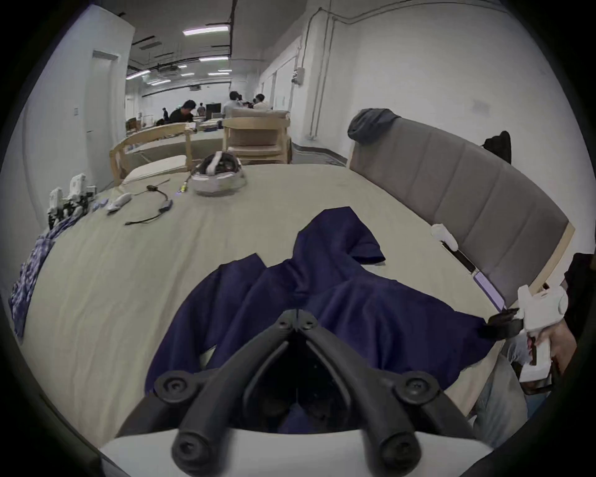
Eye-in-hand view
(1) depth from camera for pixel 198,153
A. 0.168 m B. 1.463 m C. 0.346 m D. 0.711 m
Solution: B. 1.463 m
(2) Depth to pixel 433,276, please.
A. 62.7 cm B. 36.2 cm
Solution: B. 36.2 cm
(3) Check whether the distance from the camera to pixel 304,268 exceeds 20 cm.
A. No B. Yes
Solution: B. Yes
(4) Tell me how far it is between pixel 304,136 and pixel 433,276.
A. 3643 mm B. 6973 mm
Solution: A. 3643 mm
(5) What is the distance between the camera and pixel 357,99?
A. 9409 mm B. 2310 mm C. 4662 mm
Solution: B. 2310 mm
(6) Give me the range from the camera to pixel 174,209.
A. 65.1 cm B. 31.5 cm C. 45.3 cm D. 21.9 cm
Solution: C. 45.3 cm
